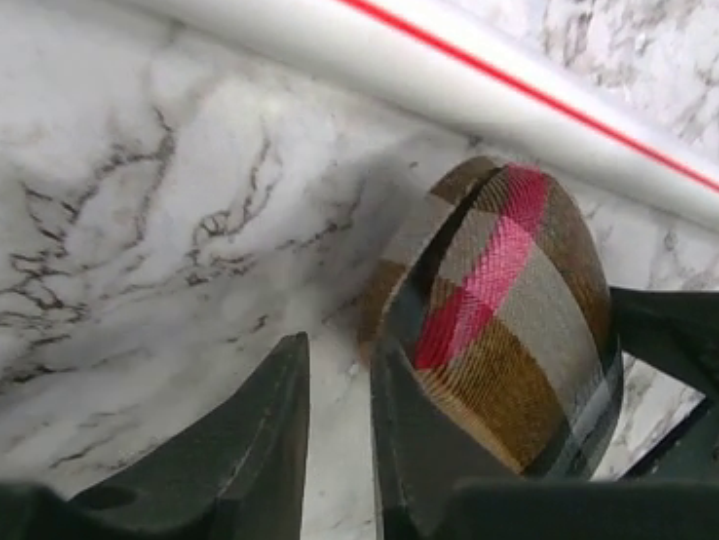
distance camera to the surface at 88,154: 14.0 centimetres
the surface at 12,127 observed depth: 13.0 centimetres
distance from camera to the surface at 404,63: 15.0 centimetres
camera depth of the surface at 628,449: 37.0 centimetres
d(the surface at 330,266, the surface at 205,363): 3.9 centimetres
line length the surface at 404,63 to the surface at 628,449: 28.3 centimetres
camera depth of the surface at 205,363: 17.5 centimetres
